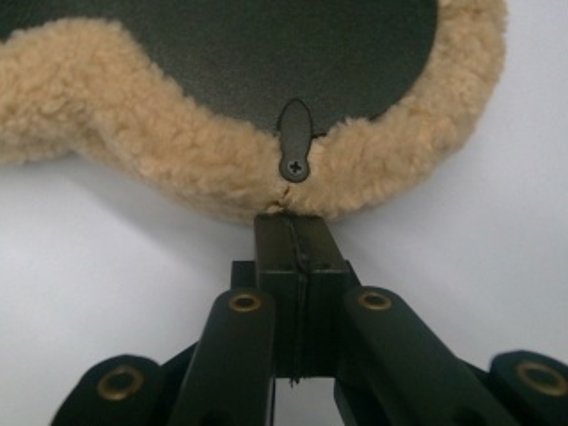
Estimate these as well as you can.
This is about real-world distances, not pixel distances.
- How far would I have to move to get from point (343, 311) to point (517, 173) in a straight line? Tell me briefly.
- Best guess: 5.9 inches.
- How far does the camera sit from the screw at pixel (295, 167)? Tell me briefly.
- Depth: 4.1 inches.
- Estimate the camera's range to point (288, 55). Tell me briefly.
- Depth: 4.5 inches.
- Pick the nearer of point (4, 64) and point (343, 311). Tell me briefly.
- Should be point (343, 311).
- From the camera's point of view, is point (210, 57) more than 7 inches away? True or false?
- False.
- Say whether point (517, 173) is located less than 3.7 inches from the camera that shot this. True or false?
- False.
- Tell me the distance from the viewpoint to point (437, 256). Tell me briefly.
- I'd estimate 6.7 inches.
